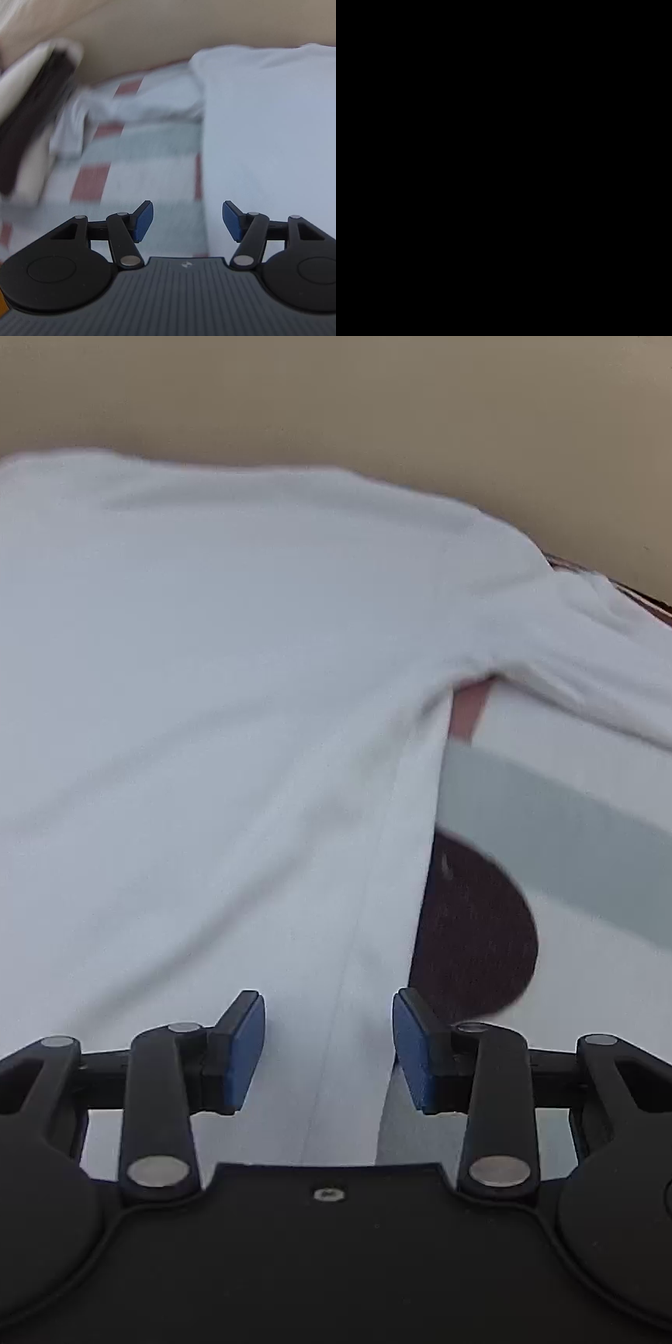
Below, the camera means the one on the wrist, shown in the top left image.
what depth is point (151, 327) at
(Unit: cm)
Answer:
3.5 centimeters
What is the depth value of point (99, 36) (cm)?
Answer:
39.6 centimeters
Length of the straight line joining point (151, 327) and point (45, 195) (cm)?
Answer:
37.8 centimeters
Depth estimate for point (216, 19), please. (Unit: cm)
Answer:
33.0 centimeters
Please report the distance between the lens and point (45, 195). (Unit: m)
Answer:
0.325 meters
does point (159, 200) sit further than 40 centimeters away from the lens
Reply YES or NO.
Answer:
NO
